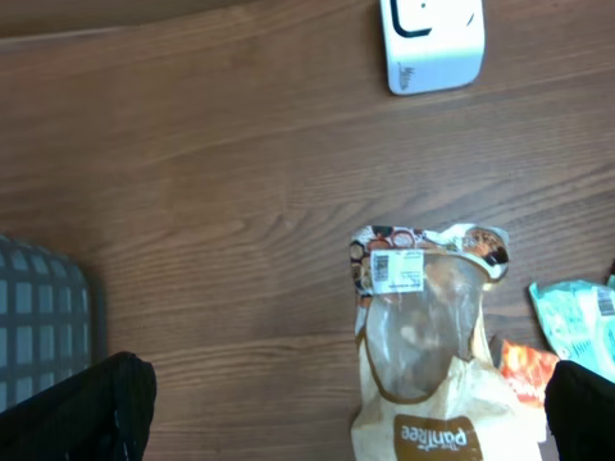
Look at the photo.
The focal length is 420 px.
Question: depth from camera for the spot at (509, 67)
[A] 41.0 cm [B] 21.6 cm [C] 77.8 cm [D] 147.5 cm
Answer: A

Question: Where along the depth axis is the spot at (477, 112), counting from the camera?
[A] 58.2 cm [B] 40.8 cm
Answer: B

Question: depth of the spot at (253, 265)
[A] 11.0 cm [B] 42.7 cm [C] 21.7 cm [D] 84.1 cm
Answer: B

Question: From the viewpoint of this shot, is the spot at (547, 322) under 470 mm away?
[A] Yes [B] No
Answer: A

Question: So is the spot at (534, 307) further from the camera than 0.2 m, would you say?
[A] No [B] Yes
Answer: B

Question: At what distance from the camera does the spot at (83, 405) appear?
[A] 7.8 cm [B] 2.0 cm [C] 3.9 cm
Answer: A

